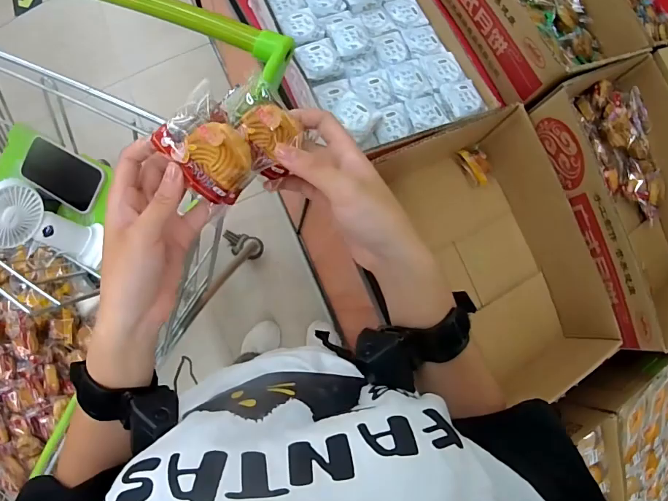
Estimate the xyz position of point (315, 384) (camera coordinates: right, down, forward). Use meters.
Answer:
(-0.013, 0.104, 0.338)

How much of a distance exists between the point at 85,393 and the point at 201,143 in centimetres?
19.9

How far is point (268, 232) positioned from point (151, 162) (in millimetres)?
1013

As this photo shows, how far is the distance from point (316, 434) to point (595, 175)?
494 mm

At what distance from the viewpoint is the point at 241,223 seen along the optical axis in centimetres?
130.4

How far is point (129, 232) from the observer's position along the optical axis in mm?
255

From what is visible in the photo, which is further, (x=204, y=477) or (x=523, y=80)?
(x=523, y=80)

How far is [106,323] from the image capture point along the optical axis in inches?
10.22

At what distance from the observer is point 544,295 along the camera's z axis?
0.712 meters

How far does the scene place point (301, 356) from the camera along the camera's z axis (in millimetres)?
454

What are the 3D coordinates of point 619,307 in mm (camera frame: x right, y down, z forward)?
(427, 78, 558)

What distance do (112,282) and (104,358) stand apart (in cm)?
5.8

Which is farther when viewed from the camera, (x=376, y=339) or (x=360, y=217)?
(x=376, y=339)

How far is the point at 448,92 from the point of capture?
638 millimetres

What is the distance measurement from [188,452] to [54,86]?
0.493 meters

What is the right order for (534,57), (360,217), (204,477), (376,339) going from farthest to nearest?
(534,57) → (376,339) → (360,217) → (204,477)

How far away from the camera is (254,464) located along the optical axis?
22.2 cm

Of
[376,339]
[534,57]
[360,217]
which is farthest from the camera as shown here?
[534,57]

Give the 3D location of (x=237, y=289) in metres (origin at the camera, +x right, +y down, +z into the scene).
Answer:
(-0.292, 0.118, 1.329)

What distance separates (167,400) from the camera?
27.7cm

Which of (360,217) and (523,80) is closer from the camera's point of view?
(360,217)

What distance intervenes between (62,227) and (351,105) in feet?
1.409

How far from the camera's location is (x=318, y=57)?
2.014 feet
